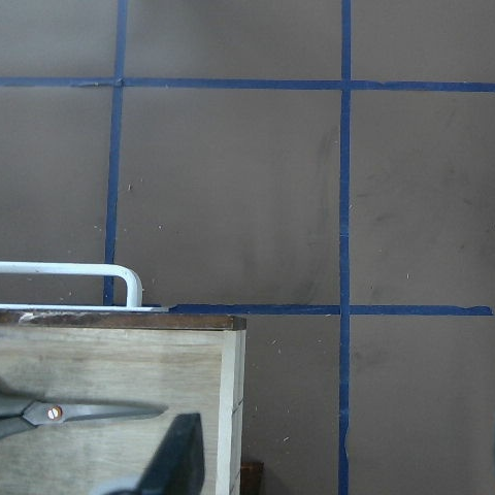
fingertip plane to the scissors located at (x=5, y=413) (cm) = 18.6
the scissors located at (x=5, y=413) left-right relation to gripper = left
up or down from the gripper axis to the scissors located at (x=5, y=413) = down
